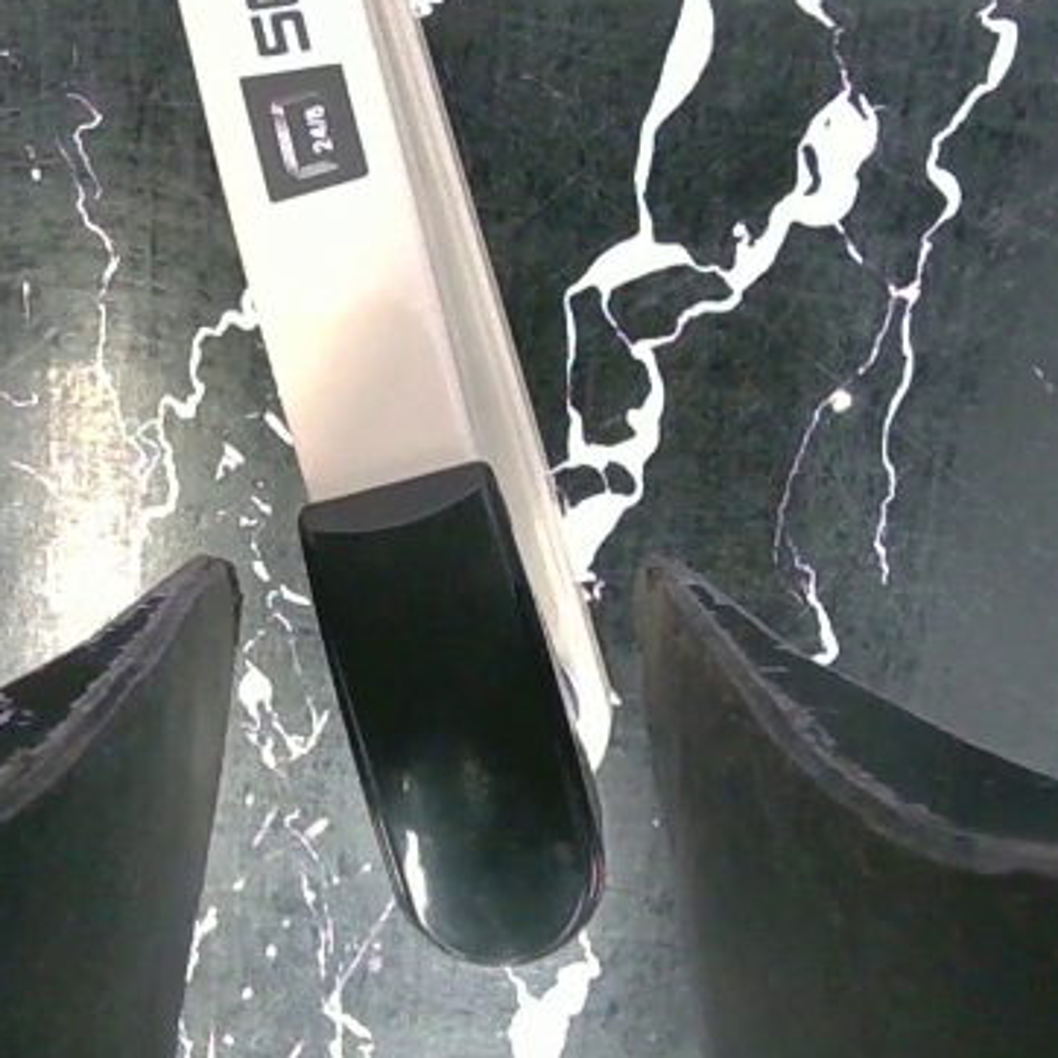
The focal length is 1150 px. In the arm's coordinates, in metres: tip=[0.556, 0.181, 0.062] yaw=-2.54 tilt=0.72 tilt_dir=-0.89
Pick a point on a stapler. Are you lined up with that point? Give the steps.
Stapler: at (387, 314)
Going straight down, the gripper lands at: (439, 591)
Gap right in the image ≈ -0.005 m
Gap up in the image ≈ 0.036 m
Image right, in the arm's axes = (cos(yaw), sin(yaw)) = (cos(-2.54), sin(-2.54)) = (-0.824, -0.566)
Image up, in the arm's axes = (-sin(yaw), cos(yaw)) = (0.566, -0.824)
Move = gap right · image right + gap up · image up = -0.005 · (-0.824, -0.566) + 0.036 · (0.566, -0.824) = (0.024, -0.027) m
Goal = tip + move = (0.556, 0.181) + (0.024, -0.027) = (0.580, 0.154) m
Distance to move = √(0.024² + (-0.027)²) = 0.036 m
Lined up (within 0.02 m)? 0.036 ≥ 0.02, so no
